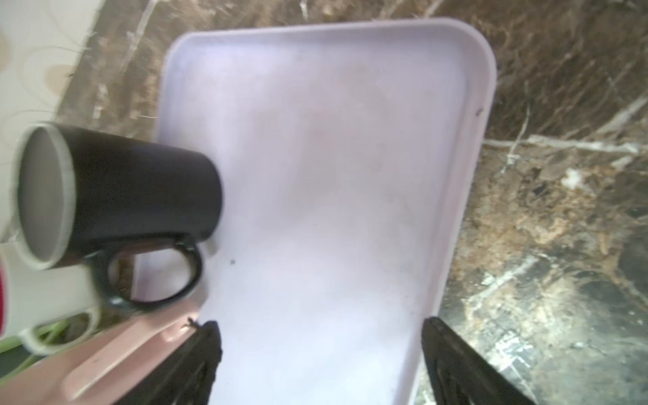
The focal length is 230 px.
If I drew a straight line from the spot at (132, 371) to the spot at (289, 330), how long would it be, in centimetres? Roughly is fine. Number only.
11
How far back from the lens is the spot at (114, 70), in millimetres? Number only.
278
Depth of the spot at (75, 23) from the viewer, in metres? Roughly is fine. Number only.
0.32
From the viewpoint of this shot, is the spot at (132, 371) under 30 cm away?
Yes
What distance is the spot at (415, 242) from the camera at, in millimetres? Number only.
138
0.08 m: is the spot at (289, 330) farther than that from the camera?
Yes
